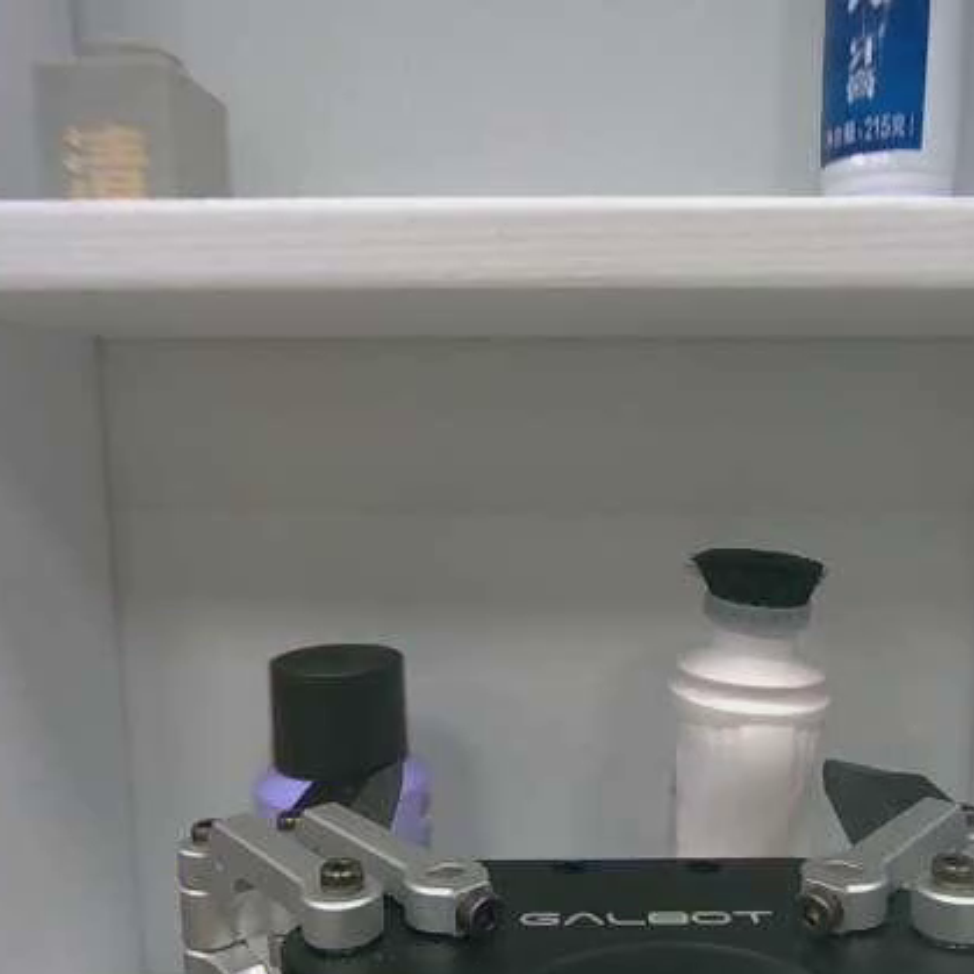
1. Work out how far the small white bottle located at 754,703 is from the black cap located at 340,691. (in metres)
Approx. 0.10 metres.
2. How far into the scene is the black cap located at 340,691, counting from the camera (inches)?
Approx. 9 inches.
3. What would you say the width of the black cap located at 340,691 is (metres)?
Approx. 0.03 metres.
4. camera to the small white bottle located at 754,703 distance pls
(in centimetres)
Approx. 21 centimetres.
